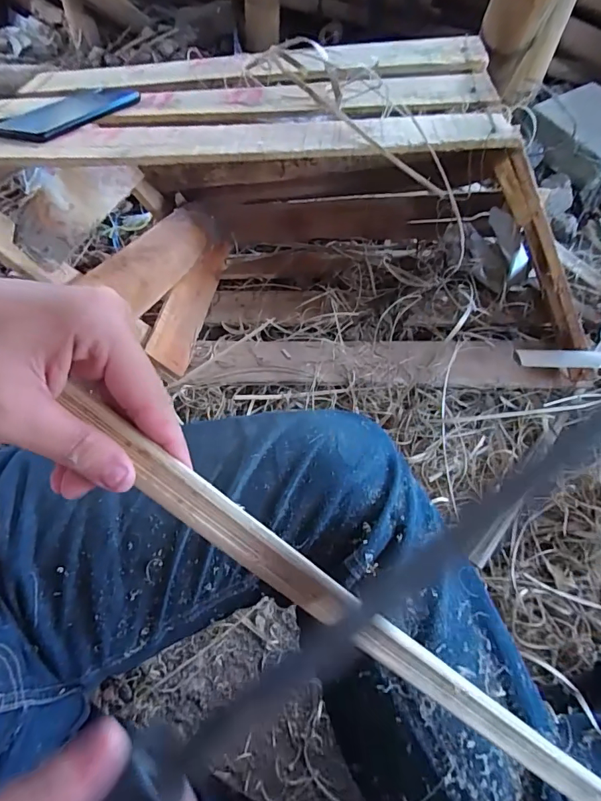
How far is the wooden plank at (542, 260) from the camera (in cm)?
49.7
